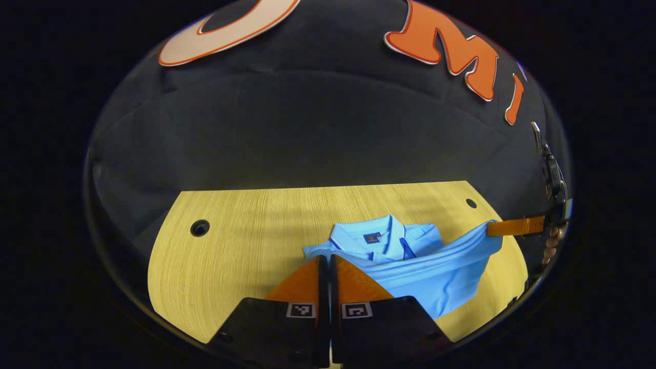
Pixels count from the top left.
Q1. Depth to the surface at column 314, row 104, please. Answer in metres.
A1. About 0.238 m

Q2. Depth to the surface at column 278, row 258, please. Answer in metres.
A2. About 0.268 m

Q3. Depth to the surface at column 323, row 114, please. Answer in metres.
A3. About 0.256 m

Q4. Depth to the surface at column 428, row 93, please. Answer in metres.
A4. About 0.225 m

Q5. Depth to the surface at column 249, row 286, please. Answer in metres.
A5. About 0.210 m

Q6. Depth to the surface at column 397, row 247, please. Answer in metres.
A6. About 0.291 m

